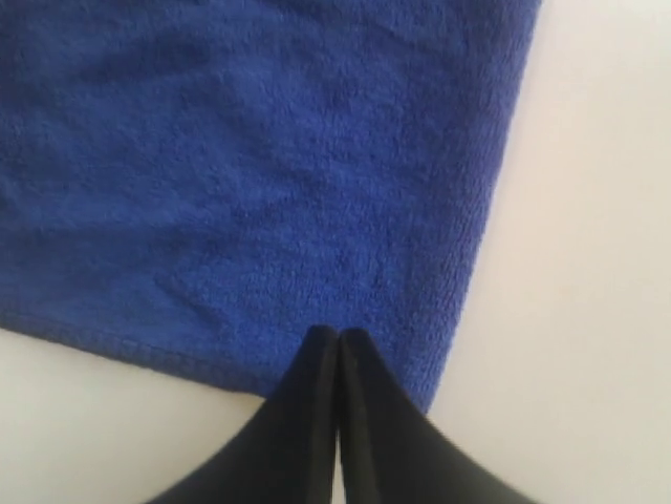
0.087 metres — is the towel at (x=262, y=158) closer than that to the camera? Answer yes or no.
No
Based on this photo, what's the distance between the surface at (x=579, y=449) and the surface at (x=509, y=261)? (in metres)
0.063 metres
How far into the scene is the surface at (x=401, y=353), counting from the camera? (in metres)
0.157 metres
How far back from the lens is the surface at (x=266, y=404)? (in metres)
0.084 metres
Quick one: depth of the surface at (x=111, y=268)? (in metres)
0.165 metres
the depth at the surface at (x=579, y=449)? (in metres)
0.165 metres
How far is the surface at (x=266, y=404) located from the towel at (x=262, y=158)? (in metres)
0.093 metres
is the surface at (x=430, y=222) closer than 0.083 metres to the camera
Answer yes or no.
No
